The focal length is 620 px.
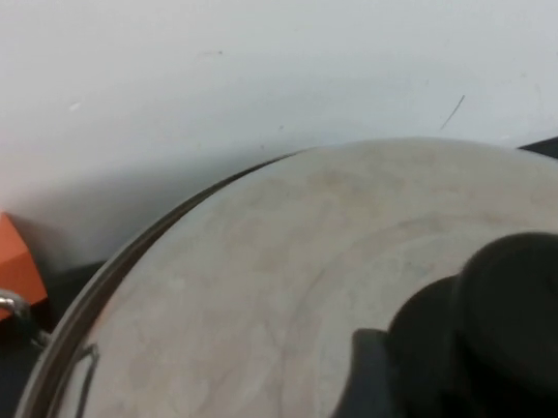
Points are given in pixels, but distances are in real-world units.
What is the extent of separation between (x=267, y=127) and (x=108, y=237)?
0.110 meters

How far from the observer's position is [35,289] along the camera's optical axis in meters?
0.326

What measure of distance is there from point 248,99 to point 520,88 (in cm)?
19.5

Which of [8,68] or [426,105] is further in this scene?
[426,105]

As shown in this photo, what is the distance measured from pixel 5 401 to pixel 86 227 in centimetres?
9.8

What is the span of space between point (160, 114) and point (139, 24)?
0.167 feet

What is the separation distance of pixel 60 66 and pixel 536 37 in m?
0.278

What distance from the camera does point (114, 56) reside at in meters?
0.282

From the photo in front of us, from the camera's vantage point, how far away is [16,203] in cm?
31.7

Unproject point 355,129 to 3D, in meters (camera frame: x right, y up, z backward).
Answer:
(0.047, 0.048, -0.380)

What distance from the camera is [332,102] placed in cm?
35.7

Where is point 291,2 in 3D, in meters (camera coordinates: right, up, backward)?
(0.006, 0.098, -0.300)

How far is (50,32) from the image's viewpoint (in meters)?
0.264

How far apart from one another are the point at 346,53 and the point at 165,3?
0.104 metres

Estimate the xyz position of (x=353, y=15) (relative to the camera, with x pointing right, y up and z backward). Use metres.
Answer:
(0.038, 0.098, -0.319)

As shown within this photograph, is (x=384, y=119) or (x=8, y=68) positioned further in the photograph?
(x=384, y=119)

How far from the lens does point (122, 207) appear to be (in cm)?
34.8

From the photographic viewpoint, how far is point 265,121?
346mm

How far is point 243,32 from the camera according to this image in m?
0.301

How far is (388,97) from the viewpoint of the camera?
0.372m
